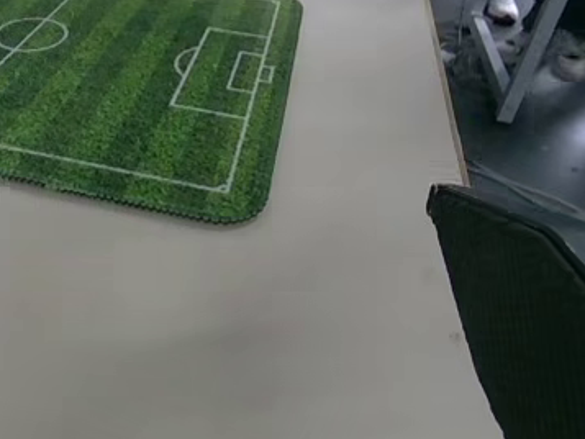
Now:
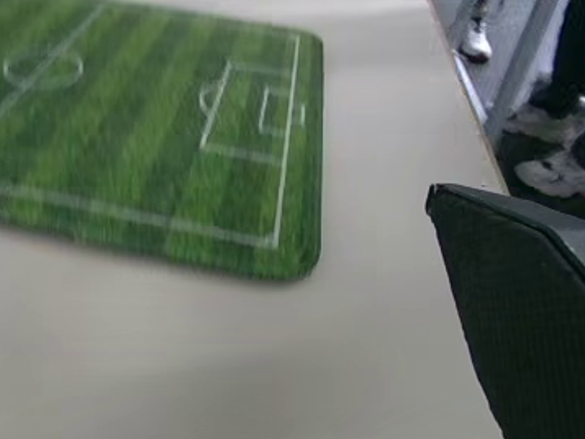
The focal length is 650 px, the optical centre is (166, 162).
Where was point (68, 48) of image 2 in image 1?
[55, 15]
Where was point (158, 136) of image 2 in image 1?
[131, 96]
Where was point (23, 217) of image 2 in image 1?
[1, 168]
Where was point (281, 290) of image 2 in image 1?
[228, 231]
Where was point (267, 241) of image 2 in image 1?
[220, 189]
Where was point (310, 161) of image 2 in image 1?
[272, 117]
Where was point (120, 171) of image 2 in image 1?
[92, 127]
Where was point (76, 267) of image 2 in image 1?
[44, 212]
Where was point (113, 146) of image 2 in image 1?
[89, 105]
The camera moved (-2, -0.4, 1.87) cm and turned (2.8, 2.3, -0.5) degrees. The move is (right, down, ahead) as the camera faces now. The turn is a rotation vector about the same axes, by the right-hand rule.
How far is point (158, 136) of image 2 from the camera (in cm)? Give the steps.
Match in image 1: (131, 96)
Lens distortion: small
Corrected for the turn = (131, 96) rotated by (-2.8, -2.3, 0.5) degrees = (105, 127)
Parallax in x = 105 − 158 = -53 px
Pixels from centre = 105 − 166 = -61 px
Depth = (focal length × move right − pixels from centre × move ahead) ÷ parallax = (650 × (-2) − (-61) × 1.87) ÷ (-53) = (-1300 − (-114.07)) ÷ (-53) = -1185.93 ÷ (-53) = 22.4 cm
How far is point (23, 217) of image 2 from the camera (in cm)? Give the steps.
Match in image 1: (1, 168)
Lens distortion: small
Corrected for the turn = (1, 168) rotated by (-2.8, -2.3, 0.5) degrees = (-28, 198)
Parallax in x = -28 − 23 = -51 px
Pixels from centre = -28 − 166 = -194 px
Depth = (focal length × move right − pixels from centre × move ahead) ÷ parallax = (650 × (-2) − (-194) × 1.87) ÷ (-51) = (-1300 − (-362.78)) ÷ (-51) = -937.22 ÷ (-51) = 18.4 cm
